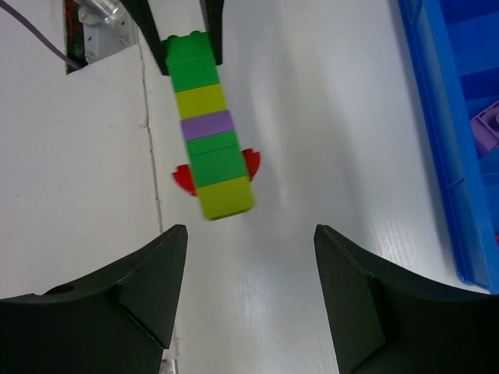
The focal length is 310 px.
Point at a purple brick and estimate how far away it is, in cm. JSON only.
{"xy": [212, 124], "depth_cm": 18.8}
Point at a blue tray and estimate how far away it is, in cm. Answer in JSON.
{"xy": [470, 56], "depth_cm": 29.3}
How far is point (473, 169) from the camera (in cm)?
20.8
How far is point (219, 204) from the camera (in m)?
0.177
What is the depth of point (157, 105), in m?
0.401
